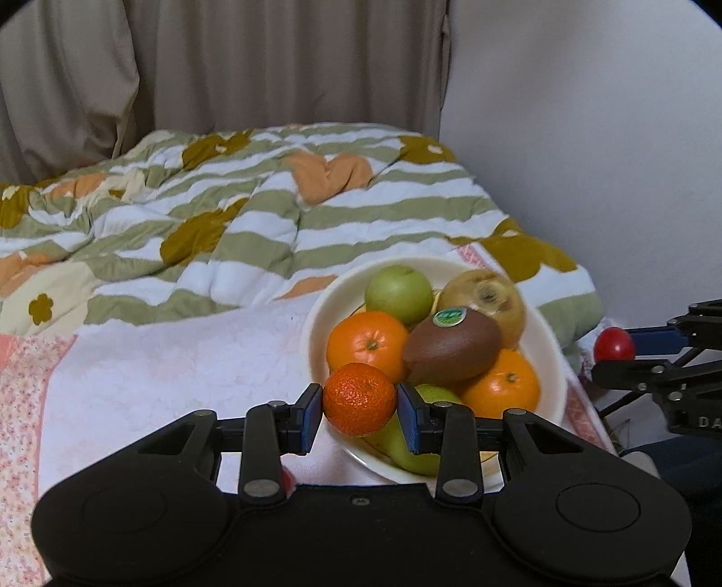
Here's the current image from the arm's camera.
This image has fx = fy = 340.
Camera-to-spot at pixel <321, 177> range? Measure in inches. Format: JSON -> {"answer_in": 28.9}
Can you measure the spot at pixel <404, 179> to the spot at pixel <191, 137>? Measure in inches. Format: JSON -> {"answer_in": 29.2}
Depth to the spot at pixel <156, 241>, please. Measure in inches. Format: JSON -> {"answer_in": 23.1}
